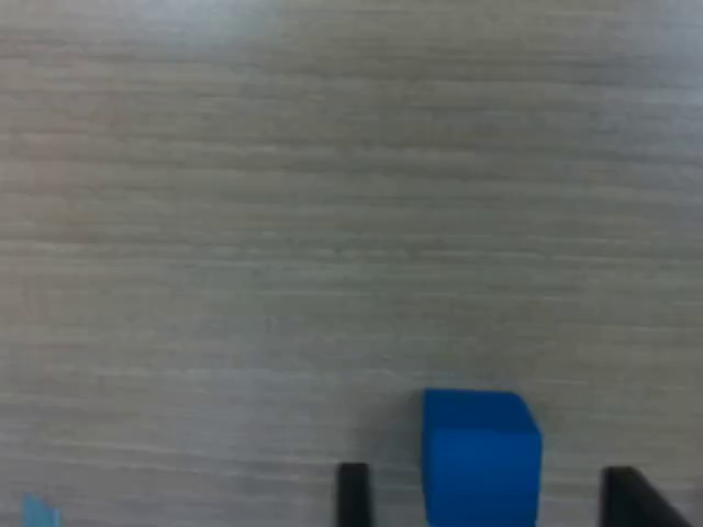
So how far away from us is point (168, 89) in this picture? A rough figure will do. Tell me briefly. The distance from the camera to point (168, 89) is 17cm.
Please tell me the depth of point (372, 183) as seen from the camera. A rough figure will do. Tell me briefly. The photo places point (372, 183) at a depth of 17cm.
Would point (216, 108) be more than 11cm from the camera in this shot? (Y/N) Y
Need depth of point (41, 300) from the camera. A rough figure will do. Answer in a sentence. The distance between the camera and point (41, 300) comes out to 18cm.
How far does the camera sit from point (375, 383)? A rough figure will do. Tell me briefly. The camera sees point (375, 383) at a depth of 18cm.
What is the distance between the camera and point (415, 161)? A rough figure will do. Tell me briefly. Point (415, 161) lies at roughly 17cm from the camera.
